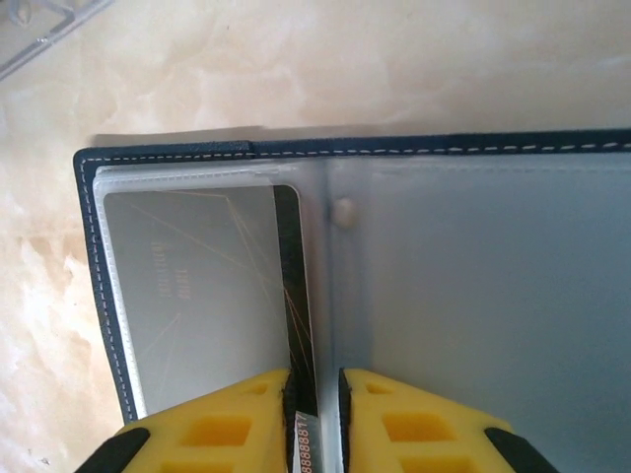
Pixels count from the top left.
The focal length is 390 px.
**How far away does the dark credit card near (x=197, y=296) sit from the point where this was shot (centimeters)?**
10.1 centimeters, roughly.

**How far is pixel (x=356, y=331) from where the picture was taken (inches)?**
It's about 3.7 inches away.

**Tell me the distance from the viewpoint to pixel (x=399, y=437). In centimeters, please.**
Looks like 7.1 centimeters.

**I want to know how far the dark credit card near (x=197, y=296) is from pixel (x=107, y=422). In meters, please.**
They're about 0.082 meters apart.

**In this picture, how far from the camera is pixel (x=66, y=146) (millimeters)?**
I'd estimate 117 millimeters.

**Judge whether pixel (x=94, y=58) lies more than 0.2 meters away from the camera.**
no

